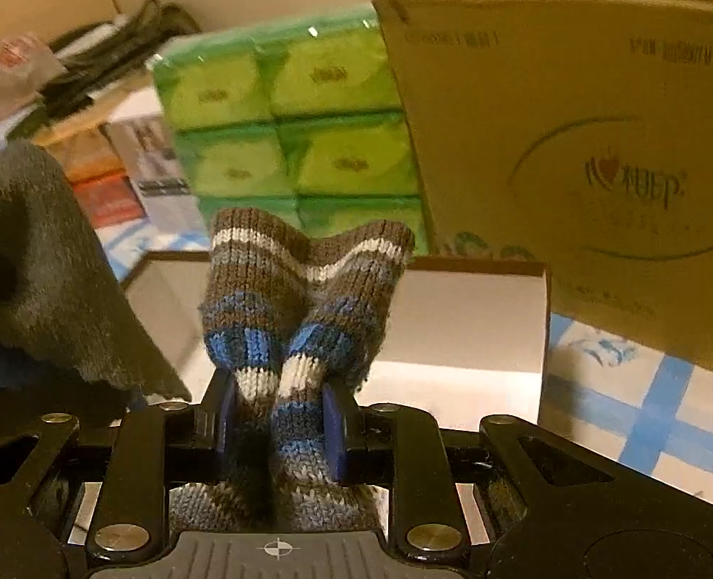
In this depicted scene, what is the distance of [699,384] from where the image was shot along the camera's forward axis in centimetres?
35.3

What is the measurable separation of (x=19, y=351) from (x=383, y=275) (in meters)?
0.169

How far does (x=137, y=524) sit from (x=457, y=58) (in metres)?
0.357

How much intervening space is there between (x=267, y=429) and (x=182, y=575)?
2.16 inches

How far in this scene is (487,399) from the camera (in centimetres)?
40.3

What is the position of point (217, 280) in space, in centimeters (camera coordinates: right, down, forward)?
(-3.0, -0.2, 11.4)

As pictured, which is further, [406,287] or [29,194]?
[406,287]

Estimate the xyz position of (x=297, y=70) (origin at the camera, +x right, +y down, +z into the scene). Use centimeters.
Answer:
(-4.9, -19.5, 44.5)

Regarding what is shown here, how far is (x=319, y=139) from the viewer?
19.01 inches

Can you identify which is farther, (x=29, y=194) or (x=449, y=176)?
(x=449, y=176)

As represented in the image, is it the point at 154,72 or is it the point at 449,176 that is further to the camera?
the point at 154,72

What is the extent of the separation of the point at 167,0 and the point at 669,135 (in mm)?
1547

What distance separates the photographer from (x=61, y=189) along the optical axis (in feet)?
0.724

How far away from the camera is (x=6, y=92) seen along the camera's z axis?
3.426 ft

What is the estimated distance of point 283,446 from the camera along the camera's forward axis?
0.102 metres

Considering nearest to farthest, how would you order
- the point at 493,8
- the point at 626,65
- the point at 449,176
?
the point at 626,65 < the point at 493,8 < the point at 449,176

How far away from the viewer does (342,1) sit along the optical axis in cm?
103.6

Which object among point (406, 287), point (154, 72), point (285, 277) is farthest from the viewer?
point (154, 72)

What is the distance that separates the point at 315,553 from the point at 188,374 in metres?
0.467

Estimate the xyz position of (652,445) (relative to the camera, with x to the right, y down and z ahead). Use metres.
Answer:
(0.218, 0.114, 0.335)

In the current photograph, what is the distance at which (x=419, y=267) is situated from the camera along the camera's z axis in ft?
1.215

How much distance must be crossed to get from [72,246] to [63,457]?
0.573 ft

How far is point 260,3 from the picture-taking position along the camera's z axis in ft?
3.872
